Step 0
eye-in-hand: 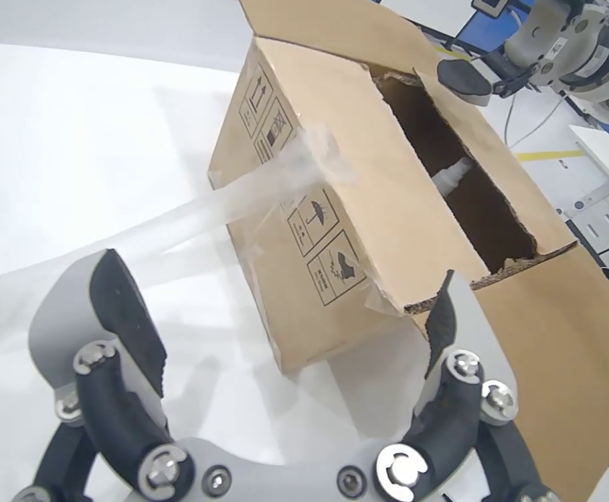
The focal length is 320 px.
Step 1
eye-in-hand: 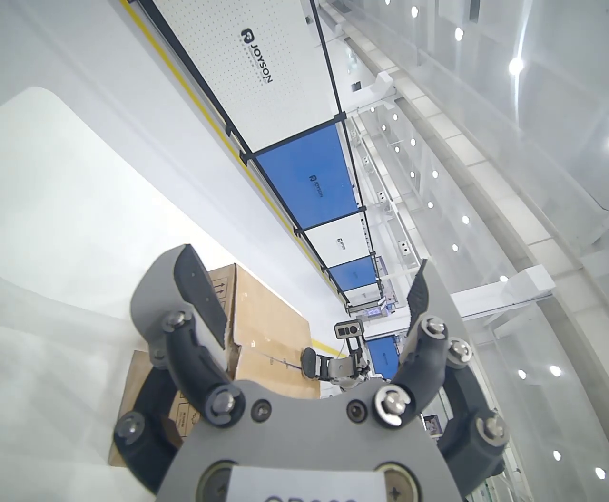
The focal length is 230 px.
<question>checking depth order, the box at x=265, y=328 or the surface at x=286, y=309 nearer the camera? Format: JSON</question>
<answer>{"answer": "box at x=265, y=328"}</answer>
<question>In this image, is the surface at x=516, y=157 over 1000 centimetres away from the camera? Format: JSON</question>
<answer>{"answer": false}</answer>
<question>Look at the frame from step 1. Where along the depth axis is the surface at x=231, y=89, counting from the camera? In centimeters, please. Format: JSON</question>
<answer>{"answer_cm": 190}</answer>
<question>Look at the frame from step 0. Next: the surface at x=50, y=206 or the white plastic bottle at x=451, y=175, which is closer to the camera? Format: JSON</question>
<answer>{"answer": "surface at x=50, y=206"}</answer>
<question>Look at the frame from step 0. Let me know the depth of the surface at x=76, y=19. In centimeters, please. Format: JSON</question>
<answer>{"answer_cm": 121}</answer>
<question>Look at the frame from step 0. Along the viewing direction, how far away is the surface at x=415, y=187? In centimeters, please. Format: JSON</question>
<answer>{"answer_cm": 24}</answer>
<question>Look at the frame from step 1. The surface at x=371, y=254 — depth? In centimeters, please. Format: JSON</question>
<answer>{"answer_cm": 420}</answer>
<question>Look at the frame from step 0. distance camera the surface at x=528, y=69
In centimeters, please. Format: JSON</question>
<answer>{"answer_cm": 28}</answer>
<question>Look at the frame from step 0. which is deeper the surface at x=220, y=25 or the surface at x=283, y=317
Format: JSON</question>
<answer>{"answer": "surface at x=220, y=25"}</answer>
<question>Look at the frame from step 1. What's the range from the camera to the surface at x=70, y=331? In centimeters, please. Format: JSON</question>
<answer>{"answer_cm": 25}</answer>
